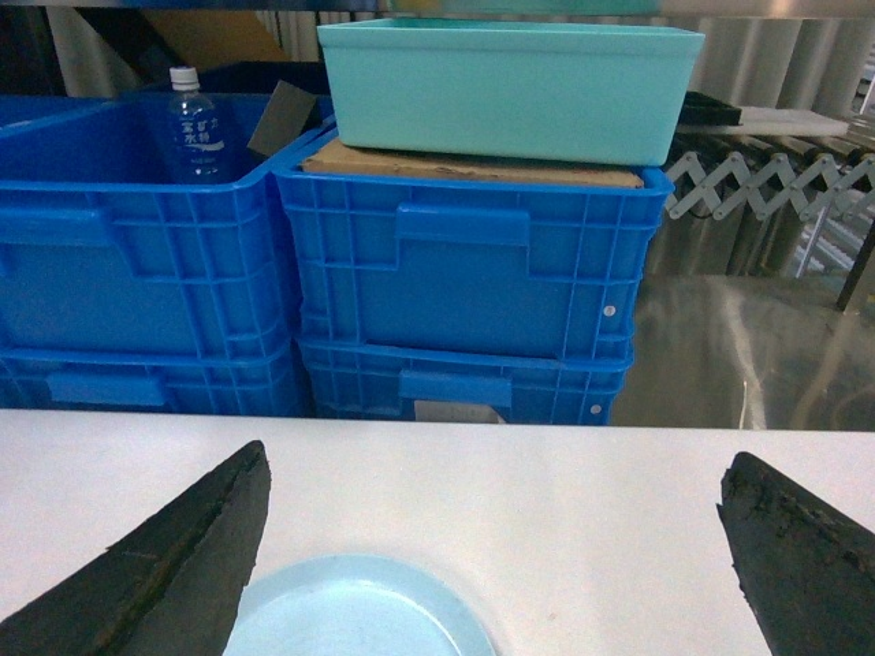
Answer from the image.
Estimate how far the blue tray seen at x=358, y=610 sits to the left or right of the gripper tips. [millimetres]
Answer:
65 to the left
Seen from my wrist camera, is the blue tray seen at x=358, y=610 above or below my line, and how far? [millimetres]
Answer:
241 down
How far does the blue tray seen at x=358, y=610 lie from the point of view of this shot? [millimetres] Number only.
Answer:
336
